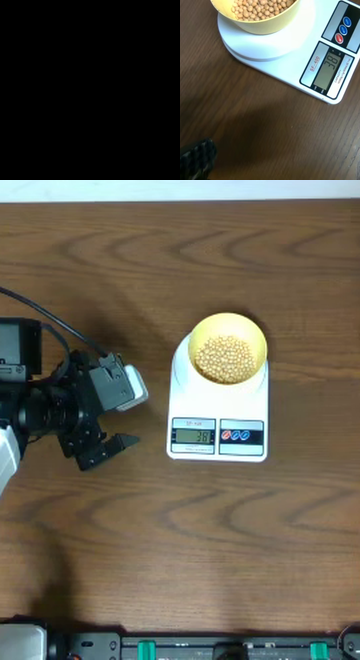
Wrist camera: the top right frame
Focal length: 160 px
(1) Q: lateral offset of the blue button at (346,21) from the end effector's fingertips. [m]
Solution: right 0.08 meters
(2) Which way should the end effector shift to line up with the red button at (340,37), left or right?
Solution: right
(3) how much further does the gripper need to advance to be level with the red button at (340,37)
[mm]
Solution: about 169 millimeters
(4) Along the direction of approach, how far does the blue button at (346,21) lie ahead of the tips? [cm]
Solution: about 18 centimeters
